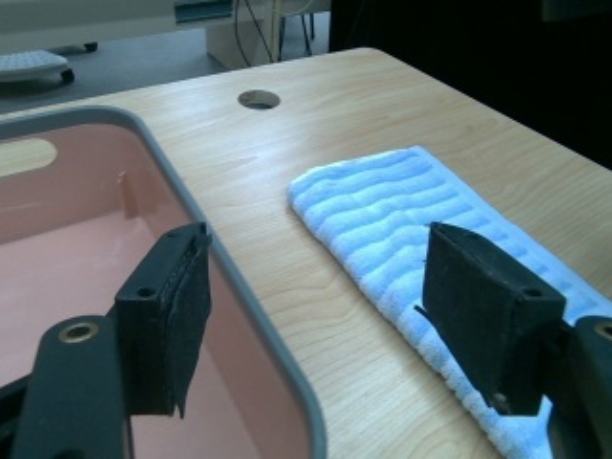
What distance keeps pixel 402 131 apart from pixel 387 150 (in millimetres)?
49

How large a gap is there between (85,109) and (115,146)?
0.097ft

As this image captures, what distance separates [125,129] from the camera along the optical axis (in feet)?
0.875

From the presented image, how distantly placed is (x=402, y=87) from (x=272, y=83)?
168 millimetres

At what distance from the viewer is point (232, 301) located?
0.181m

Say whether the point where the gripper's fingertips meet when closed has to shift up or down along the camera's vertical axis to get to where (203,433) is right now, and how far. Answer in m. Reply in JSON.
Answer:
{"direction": "down", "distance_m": 0.097}

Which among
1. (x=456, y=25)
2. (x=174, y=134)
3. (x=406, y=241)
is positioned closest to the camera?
(x=406, y=241)

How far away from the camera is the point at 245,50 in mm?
1710

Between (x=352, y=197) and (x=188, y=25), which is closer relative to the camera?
(x=352, y=197)

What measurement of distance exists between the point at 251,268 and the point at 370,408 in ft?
0.396

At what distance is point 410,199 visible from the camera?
1.143 ft

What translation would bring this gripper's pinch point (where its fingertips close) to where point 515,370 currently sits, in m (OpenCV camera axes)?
(0.036, 0.017, -0.038)

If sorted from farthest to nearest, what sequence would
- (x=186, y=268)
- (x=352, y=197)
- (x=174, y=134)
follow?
(x=174, y=134)
(x=352, y=197)
(x=186, y=268)

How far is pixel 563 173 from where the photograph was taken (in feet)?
1.416

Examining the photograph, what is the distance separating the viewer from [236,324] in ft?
0.599

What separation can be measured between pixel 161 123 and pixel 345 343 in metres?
0.302

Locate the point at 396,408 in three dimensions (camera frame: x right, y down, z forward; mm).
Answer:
(50, 99, 234)

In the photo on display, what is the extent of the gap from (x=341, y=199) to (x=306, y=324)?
11.0 cm

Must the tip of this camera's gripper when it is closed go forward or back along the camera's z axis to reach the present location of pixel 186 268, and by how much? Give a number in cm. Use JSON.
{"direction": "back", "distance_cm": 3.1}

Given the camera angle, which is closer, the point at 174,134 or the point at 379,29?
the point at 174,134

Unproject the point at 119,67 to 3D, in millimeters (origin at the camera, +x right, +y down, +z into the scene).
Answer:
(-831, -721, 1783)

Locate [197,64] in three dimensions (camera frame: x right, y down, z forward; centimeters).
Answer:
(-50.5, -77.2, 190.0)

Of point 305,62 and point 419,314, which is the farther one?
point 305,62

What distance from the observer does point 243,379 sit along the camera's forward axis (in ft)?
0.633

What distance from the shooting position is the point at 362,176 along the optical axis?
360 millimetres

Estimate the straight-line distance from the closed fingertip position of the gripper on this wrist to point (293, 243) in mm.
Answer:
204

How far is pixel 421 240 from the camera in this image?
1.006ft
